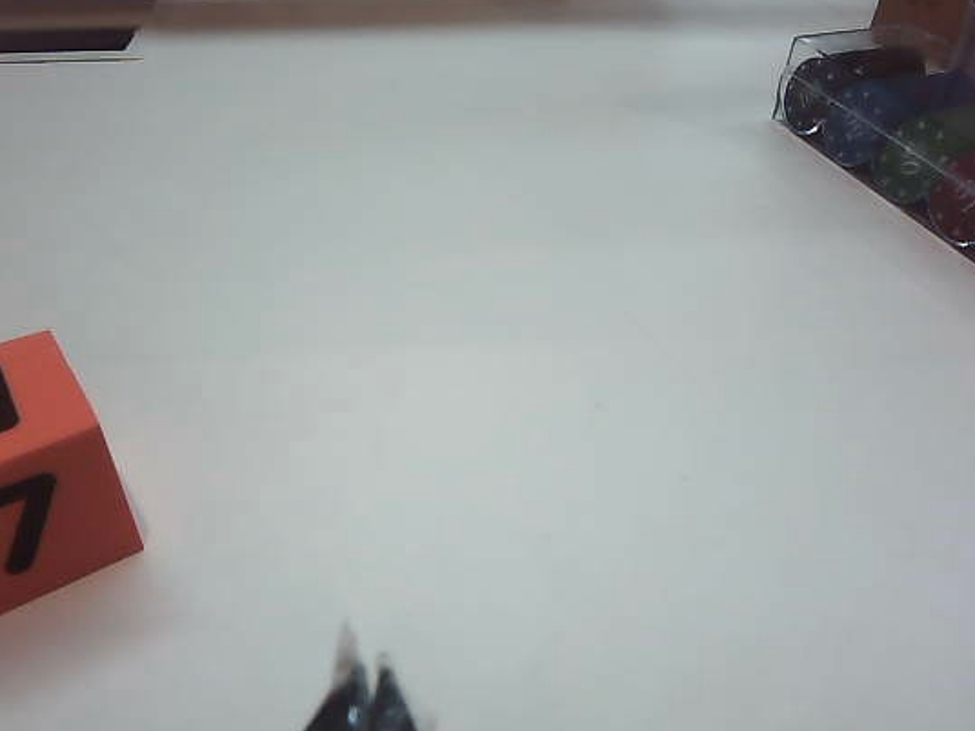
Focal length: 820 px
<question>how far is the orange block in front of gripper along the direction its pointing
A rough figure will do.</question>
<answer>I'd say 10 centimetres.</answer>
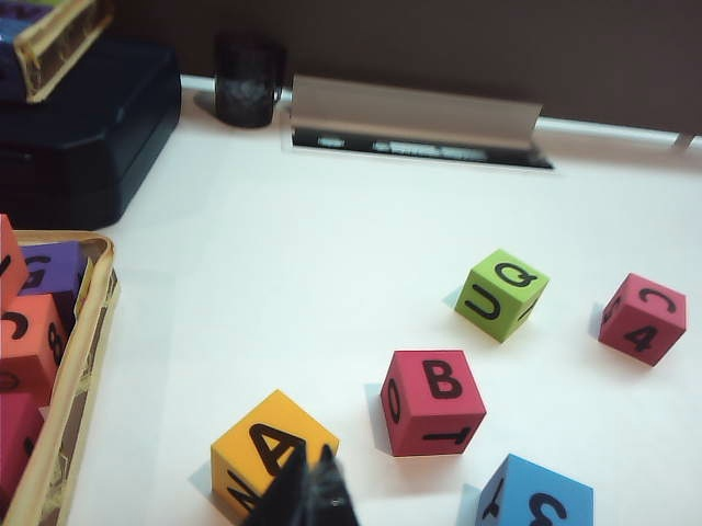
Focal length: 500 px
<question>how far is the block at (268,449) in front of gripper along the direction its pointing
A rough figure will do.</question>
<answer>I'd say 12 centimetres.</answer>
